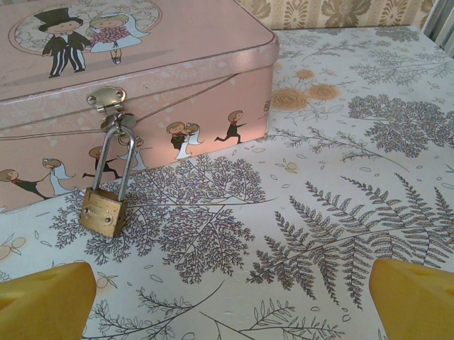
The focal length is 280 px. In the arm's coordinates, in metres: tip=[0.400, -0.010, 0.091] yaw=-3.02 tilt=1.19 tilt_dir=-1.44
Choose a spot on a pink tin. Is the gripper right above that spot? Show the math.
Pink tin: at (142, 64)
Where the gripper would land: (236, 332)
Gap right in the image ~ -0.053 m
Gap up in the image ~ 0.130 m
Image right, in the arm's axes = (cos(yaw), sin(yaw)) = (cos(-3.02), sin(-3.02)) = (-0.993, -0.121)
Image up, in the arm's axes = (-sin(yaw), cos(yaw)) = (0.121, -0.993)
Move = gap right * image right + gap up * image up = -0.053 * (-0.993, -0.121) + 0.130 * (0.121, -0.993) = (0.068, -0.123) m
Target = tip + move = (0.400, -0.010) + (0.068, -0.123) = (0.468, -0.133) m
Distance to move = sqrt(0.068**2 + (-0.123)**2) = 0.141 m
Lined up (within 0.02 m)? 0.141 >= 0.02, so no
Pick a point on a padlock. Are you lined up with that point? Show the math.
Padlock: at (103, 211)
Where the gripper would land: (236, 332)
Gap right in the image ~ -0.084 m
Gap up in the image ~ 0.067 m
Image right, in the arm's axes = (cos(yaw), sin(yaw)) = (cos(-3.02), sin(-3.02)) = (-0.993, -0.121)
Image up, in the arm's axes = (-sin(yaw), cos(yaw)) = (0.121, -0.993)
Move = gap right * image right + gap up * image up = -0.084 * (-0.993, -0.121) + 0.067 * (0.121, -0.993) = (0.092, -0.056) m
Target = tip + move = (0.400, -0.010) + (0.092, -0.056) = (0.492, -0.066) m
Distance to move = sqrt(0.092**2 + (-0.056)**2) = 0.108 m
Lined up (within 0.02 m)? 0.108 >= 0.02, so no
